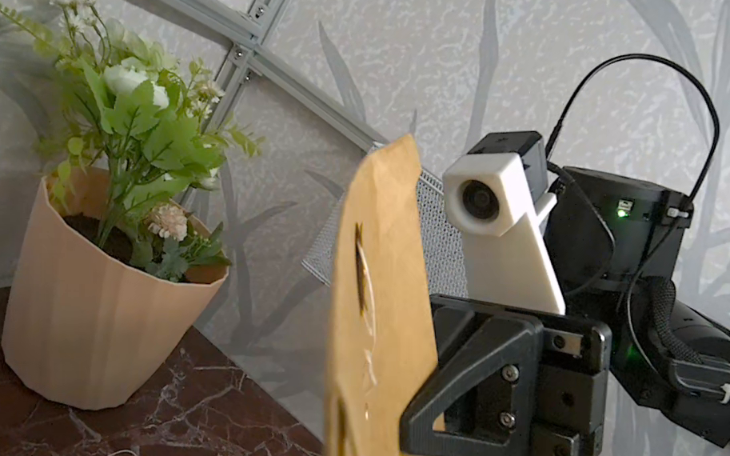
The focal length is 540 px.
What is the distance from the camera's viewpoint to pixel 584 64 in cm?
72.0

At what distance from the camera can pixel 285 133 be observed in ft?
2.729

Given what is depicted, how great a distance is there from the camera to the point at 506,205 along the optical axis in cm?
24.5

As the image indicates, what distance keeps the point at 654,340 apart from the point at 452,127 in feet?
1.614

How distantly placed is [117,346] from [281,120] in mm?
430

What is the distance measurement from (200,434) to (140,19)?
0.467 metres

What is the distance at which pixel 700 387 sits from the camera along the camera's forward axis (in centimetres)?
30.5

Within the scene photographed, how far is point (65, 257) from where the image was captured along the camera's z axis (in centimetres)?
47.2

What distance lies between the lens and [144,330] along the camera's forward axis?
51.3 cm

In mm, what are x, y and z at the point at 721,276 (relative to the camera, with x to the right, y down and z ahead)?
(442, 60, 684)

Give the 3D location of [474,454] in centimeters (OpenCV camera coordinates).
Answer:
(4.8, 9.4, 23.2)

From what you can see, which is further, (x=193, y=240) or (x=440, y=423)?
(x=193, y=240)

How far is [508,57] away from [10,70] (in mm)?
587

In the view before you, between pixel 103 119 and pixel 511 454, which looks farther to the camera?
pixel 103 119

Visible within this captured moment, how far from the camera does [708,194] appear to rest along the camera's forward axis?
68.6 cm

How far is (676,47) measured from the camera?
69.2 cm

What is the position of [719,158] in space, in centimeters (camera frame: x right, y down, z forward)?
(43.0, -7.5, 68.2)

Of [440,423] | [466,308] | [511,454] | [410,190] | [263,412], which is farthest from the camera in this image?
[263,412]

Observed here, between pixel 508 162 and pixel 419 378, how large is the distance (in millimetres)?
96

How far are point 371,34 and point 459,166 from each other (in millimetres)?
583

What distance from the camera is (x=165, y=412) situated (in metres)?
0.616

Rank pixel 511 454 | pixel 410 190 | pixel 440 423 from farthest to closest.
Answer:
pixel 511 454 > pixel 440 423 > pixel 410 190

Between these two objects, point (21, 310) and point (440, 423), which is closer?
point (440, 423)
